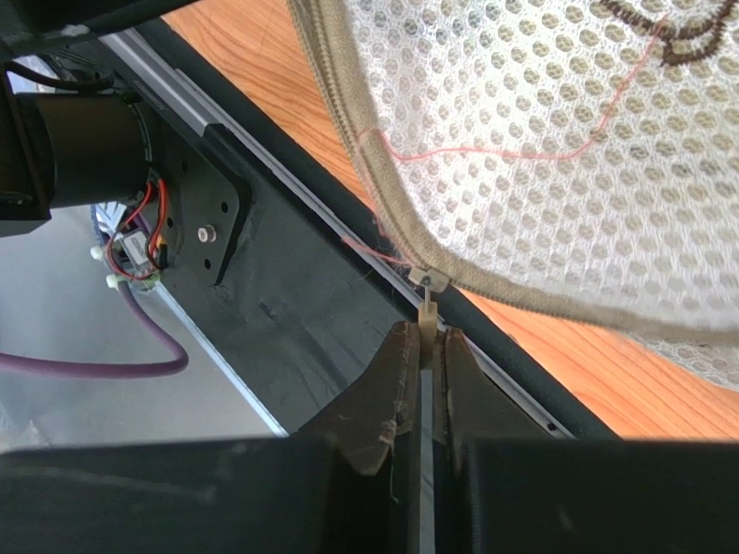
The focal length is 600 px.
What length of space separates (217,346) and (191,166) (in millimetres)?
108

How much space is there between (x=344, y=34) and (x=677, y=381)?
0.16 meters

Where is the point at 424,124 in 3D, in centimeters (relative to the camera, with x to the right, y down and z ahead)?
(1.2, -3.2, 12.5)

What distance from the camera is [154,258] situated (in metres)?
0.40

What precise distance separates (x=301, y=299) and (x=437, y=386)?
0.22m

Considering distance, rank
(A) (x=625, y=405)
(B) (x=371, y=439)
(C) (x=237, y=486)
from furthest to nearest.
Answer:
(A) (x=625, y=405) → (B) (x=371, y=439) → (C) (x=237, y=486)

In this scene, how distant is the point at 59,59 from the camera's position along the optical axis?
41.7cm

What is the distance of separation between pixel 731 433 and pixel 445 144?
0.15 m

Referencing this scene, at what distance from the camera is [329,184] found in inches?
11.69

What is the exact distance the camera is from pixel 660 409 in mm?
206

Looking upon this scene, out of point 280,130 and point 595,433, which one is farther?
point 280,130

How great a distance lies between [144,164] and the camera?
36.3cm

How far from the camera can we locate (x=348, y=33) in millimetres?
120

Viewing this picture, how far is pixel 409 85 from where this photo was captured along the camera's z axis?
0.12 m

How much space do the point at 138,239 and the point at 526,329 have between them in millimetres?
279

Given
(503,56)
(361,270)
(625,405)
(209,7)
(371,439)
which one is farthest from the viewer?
(209,7)

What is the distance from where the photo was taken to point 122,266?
425mm

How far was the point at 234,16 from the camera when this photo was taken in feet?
1.02

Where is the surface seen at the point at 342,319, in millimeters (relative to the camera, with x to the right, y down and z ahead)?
(-13, 21, 304)

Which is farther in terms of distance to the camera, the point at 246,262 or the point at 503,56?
the point at 246,262

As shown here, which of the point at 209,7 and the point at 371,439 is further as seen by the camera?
the point at 209,7

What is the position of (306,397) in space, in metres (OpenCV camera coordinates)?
(-0.033, 0.065, 0.331)

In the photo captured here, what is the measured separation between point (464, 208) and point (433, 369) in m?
0.03
